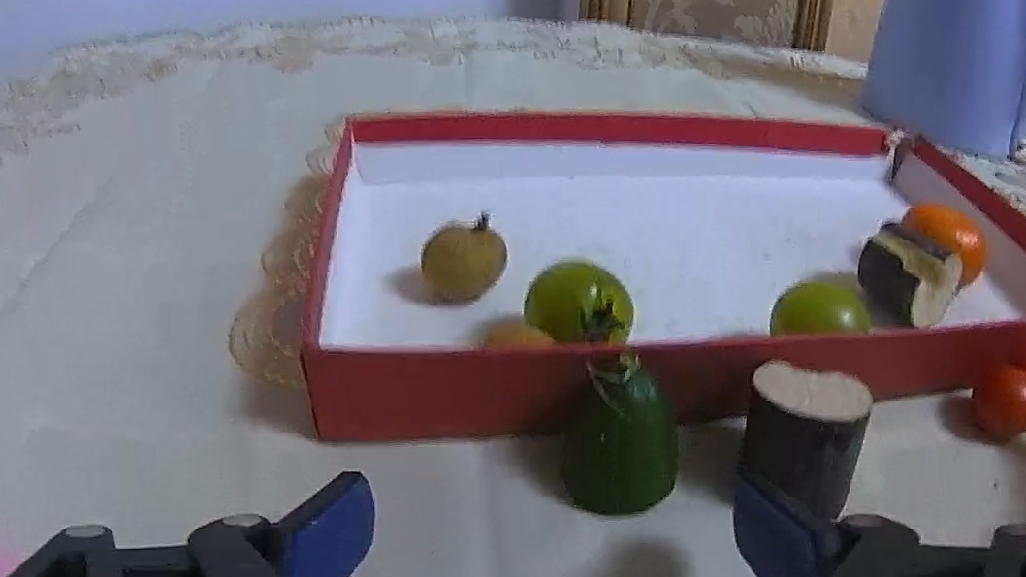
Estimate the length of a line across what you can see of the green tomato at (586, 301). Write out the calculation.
Actual size: about 3.2 cm
Edges: (525, 301), (631, 301)
Size in pixels = 631 - 525 = 106 px
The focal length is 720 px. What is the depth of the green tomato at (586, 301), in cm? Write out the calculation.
Distance = focal length * actual size / size in pixels = 720 * 3.2 / 106 = 21.7 cm
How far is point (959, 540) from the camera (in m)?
0.176
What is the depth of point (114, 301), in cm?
24.4
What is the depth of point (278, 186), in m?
0.338
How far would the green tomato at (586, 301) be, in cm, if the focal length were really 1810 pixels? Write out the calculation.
Distance = focal length * actual size / size in pixels = 1810 * 3.2 / 106 = 54.6 cm
